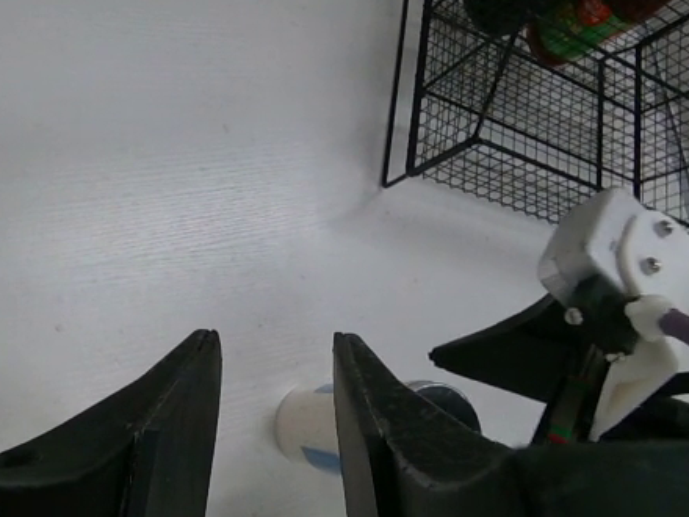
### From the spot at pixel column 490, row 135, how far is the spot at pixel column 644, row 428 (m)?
Roughly 0.371 m in a straight line.

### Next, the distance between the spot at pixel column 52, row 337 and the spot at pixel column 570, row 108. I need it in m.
It's about 0.522 m.

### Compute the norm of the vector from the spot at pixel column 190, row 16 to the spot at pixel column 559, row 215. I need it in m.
Straight line: 0.374 m.

